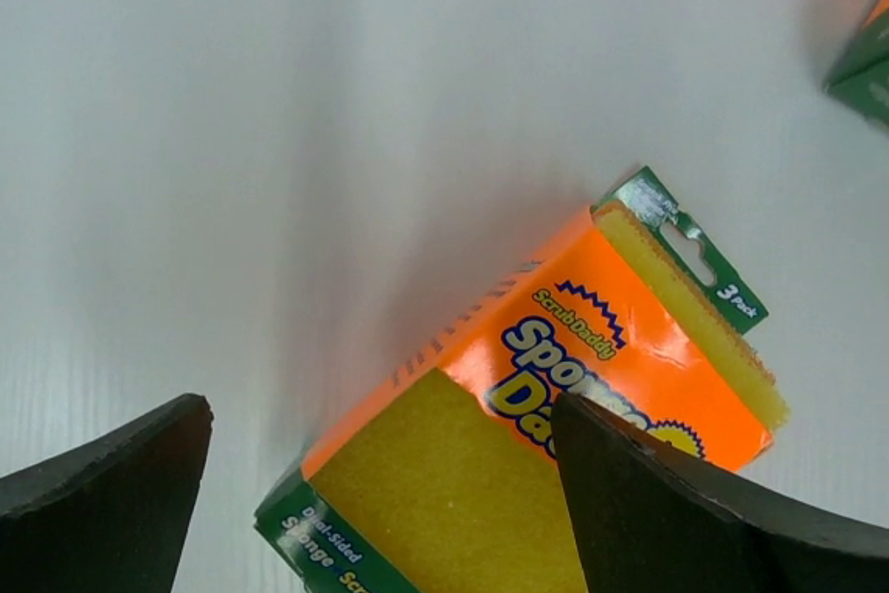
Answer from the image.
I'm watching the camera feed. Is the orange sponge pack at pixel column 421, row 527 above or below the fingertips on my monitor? Below
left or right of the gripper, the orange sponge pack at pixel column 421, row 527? Right
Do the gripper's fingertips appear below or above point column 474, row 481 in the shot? Above
